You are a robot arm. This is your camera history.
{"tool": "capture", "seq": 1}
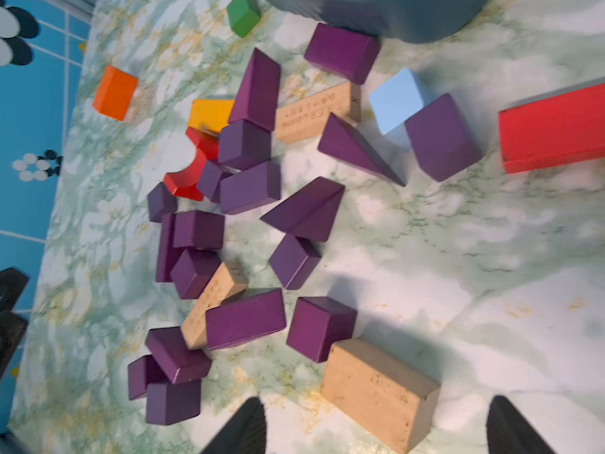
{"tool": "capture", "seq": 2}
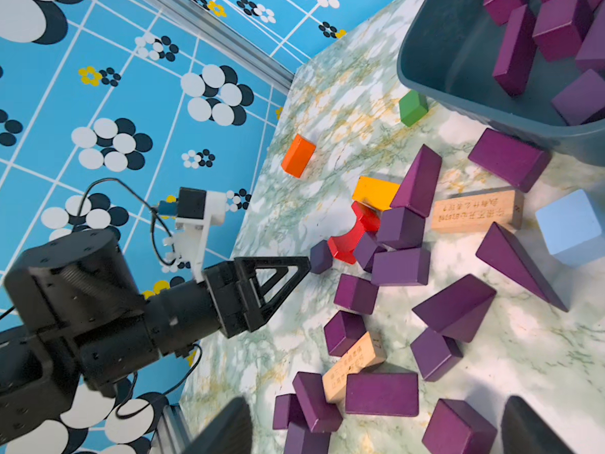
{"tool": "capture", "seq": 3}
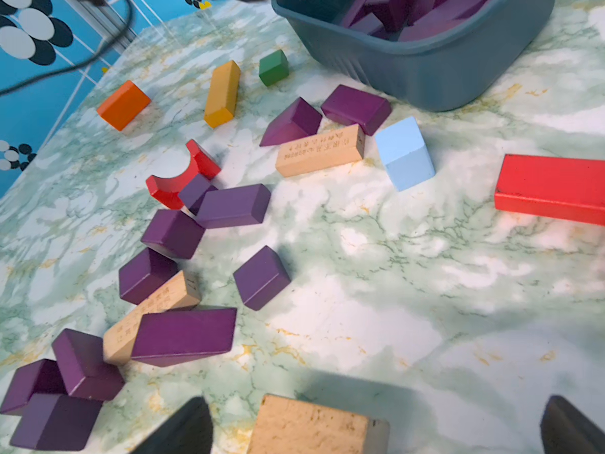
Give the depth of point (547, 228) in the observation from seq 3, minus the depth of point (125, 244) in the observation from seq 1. -27.3 cm
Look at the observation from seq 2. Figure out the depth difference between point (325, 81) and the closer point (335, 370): 29.5 cm
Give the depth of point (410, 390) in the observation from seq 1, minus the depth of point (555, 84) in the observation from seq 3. -4.5 cm
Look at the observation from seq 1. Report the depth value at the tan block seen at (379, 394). 17.2 cm
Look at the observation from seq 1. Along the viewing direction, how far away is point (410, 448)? 16.3 cm
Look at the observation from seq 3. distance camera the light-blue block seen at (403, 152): 20.9 cm
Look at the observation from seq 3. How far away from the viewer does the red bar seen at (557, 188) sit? 16.2 cm
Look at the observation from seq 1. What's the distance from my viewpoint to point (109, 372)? 42.1 cm
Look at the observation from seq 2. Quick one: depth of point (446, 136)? 31.3 cm
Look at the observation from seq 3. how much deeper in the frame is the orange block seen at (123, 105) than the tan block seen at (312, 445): 35.5 cm
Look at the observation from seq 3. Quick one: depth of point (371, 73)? 25.0 cm
